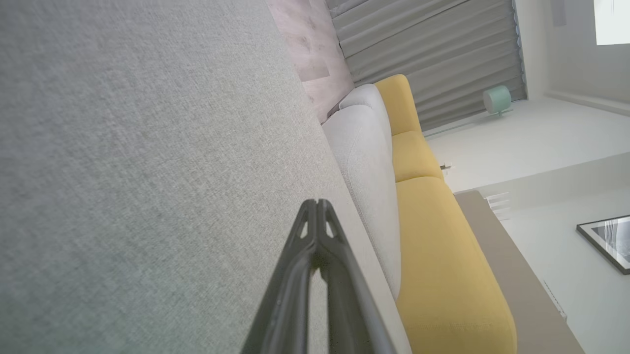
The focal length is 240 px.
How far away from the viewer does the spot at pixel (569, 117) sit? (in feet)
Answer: Approximately 7.0 feet.
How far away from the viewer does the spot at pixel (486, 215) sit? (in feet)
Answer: Approximately 5.0 feet.
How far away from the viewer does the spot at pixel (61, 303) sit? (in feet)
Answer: Approximately 0.3 feet.
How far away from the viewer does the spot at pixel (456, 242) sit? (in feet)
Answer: Approximately 3.3 feet.
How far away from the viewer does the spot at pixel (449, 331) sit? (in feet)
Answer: Approximately 2.4 feet.
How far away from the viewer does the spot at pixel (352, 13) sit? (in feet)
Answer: Approximately 10.0 feet.
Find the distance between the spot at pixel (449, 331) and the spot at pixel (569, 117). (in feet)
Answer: Approximately 8.7 feet.
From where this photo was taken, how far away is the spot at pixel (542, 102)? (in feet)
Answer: Approximately 8.8 feet.
